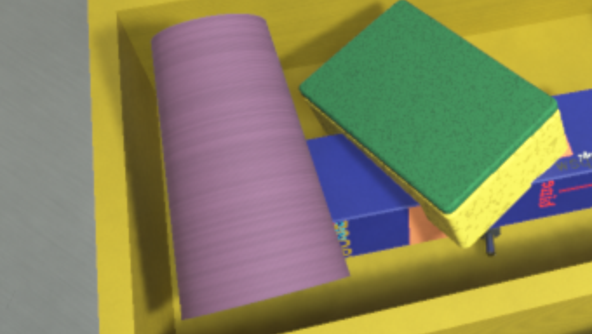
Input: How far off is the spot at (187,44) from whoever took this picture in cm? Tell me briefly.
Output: Somewhere near 35.9 centimetres.
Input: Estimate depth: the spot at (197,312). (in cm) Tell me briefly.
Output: 34.8 centimetres, roughly.
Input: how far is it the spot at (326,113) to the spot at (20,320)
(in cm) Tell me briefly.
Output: About 17.4 centimetres.
